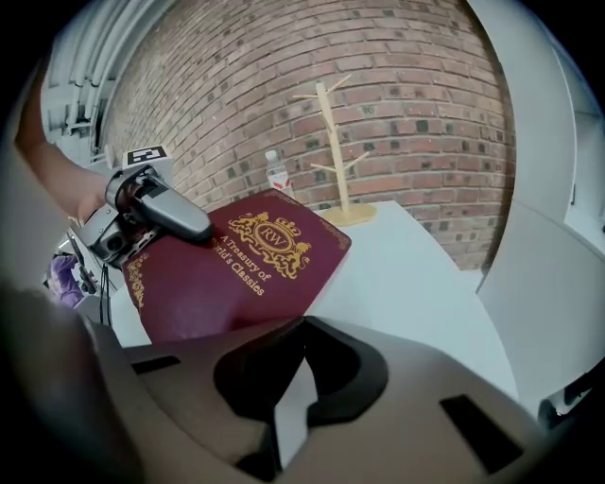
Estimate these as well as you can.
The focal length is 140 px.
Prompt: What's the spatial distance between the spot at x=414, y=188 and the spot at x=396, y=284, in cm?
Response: 42.9

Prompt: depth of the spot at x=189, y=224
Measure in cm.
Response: 10.5

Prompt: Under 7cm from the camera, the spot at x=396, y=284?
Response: no

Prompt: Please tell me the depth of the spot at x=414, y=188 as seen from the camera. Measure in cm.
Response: 39.6

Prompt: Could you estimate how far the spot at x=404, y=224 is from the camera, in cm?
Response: 26.8

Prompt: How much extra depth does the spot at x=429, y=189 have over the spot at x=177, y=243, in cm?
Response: 27.5

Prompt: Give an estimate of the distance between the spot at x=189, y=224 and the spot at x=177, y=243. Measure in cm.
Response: 2.2

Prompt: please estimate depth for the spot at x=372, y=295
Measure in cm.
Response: 15.3

